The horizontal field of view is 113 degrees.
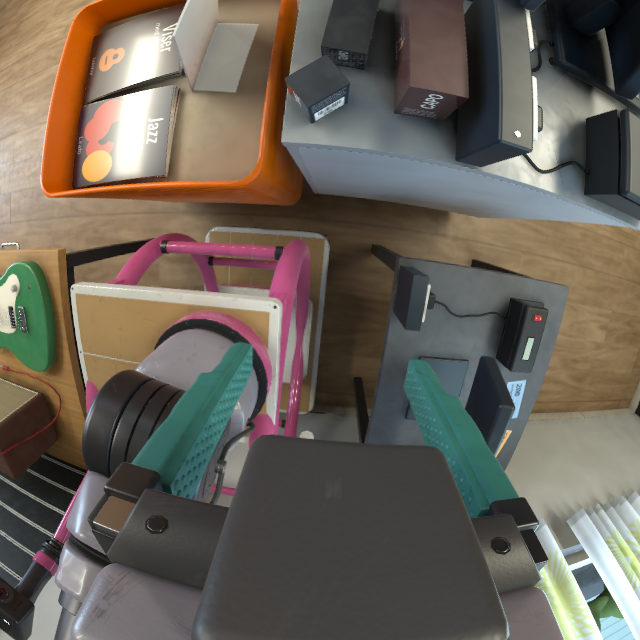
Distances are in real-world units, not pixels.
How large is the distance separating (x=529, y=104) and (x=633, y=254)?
1992 millimetres

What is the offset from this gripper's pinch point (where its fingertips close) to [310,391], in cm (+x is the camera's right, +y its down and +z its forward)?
(-4.6, 28.6, 122.1)

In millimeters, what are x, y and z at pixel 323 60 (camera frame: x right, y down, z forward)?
(4, -305, 297)

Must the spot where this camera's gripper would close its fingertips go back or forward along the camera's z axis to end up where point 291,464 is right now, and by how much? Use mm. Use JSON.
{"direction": "back", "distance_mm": 125}

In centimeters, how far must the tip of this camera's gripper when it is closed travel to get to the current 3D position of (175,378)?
24.7

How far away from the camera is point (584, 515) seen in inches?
28.59

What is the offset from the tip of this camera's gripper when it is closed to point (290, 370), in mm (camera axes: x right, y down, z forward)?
(-122, 176, 1108)

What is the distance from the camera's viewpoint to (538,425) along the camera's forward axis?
1.50 m

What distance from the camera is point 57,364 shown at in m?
0.77

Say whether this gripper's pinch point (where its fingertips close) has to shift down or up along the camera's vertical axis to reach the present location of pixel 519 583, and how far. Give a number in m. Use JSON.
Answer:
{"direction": "down", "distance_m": 0.024}

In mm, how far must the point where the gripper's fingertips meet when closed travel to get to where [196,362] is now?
246

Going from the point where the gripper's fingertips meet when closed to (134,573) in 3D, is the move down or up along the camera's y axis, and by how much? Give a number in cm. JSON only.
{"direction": "down", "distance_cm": 1.8}

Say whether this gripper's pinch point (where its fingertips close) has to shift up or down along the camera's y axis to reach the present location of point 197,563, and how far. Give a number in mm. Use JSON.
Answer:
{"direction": "down", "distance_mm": 17}

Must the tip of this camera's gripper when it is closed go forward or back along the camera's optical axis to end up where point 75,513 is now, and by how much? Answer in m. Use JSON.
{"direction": "forward", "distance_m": 0.023}

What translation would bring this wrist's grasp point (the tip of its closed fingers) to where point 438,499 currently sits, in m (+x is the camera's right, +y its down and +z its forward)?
(0.010, -0.001, -0.131)

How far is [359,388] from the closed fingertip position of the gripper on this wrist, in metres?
1.33

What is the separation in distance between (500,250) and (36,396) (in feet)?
6.48

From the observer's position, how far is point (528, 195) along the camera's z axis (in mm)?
465

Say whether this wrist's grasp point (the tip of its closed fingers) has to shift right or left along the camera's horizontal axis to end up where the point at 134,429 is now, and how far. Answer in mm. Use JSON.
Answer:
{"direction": "left", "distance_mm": 166}

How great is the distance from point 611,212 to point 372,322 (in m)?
1.15
